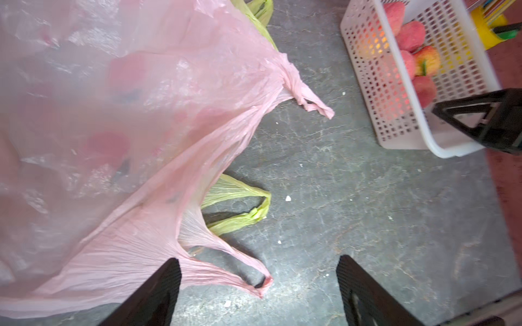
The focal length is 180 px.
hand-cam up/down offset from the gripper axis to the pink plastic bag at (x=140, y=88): up 6.1cm
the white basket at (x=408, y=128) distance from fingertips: 33.4cm
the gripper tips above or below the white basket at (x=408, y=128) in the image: below
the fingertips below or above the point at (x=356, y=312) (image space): above
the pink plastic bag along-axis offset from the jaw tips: 18.0cm
